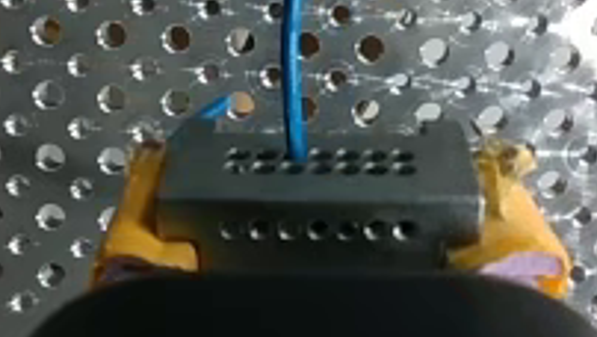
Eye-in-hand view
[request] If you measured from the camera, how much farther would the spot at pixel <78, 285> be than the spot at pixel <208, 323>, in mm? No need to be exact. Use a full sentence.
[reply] From the viewpoint, the spot at pixel <78, 285> is farther than the spot at pixel <208, 323> by approximately 213 millimetres.
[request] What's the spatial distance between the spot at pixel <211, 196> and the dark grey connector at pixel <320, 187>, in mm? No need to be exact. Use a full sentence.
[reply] The estimated distance from the dark grey connector at pixel <320, 187> to the spot at pixel <211, 196> is 15 millimetres.
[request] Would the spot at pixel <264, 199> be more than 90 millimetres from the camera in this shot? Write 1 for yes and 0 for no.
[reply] 1
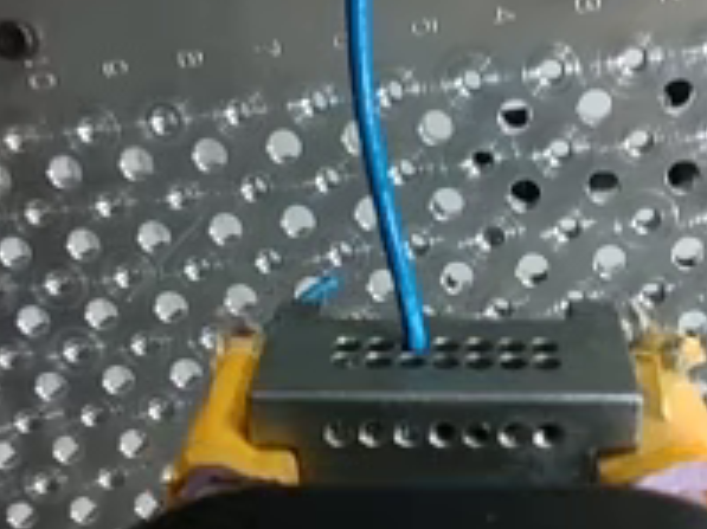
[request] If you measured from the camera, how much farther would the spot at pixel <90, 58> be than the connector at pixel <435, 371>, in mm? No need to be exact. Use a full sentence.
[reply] From the viewpoint, the spot at pixel <90, 58> is farther than the connector at pixel <435, 371> by approximately 162 millimetres.
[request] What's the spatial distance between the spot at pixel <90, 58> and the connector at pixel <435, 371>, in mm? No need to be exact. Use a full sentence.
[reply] The estimated distance from the connector at pixel <435, 371> to the spot at pixel <90, 58> is 190 millimetres.
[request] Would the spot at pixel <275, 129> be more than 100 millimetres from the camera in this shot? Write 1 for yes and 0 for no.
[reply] 1
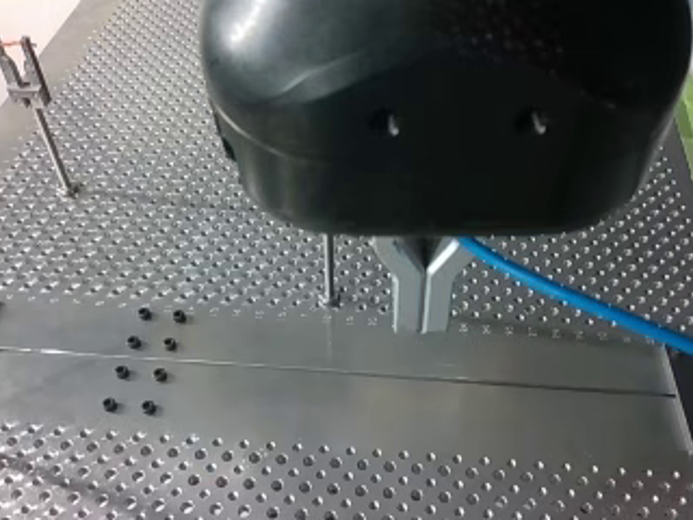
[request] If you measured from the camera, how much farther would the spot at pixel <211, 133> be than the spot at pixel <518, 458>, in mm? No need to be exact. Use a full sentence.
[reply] From the viewpoint, the spot at pixel <211, 133> is farther than the spot at pixel <518, 458> by approximately 277 millimetres.
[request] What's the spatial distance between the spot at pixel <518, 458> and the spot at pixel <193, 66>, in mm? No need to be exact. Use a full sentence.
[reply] The estimated distance from the spot at pixel <193, 66> to the spot at pixel <518, 458> is 634 millimetres.
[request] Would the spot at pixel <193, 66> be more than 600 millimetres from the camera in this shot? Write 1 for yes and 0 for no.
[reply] 1
